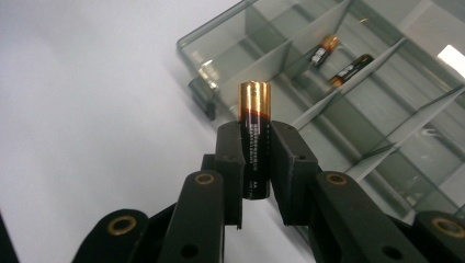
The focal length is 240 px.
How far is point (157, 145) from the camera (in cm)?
19.2
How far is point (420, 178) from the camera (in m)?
0.138
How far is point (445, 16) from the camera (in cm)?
21.3
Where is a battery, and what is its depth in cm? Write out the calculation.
Position in the image: (254, 140)
Opposite edges: (254, 82), (254, 198)
Size in pixels = 198 − 82 = 116 px
Real size ≈ 4.5 cm
Depth = focal length × real size ÷ size in pixels = 240 × 4.5 ÷ 116 = 9.3 cm
